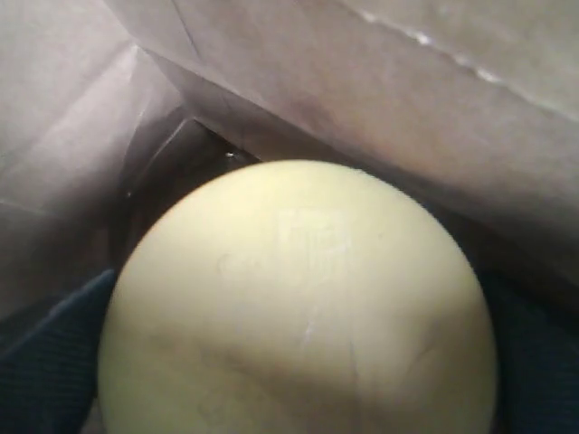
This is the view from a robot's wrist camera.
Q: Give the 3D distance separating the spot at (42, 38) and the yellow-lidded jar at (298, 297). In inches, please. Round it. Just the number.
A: 4
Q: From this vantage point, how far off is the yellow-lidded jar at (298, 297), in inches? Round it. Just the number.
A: 3
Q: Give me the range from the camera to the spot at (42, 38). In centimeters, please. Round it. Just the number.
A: 12
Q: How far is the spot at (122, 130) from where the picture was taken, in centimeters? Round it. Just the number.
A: 17
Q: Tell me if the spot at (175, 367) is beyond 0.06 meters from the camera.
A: Yep
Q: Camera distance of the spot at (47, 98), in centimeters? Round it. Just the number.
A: 13
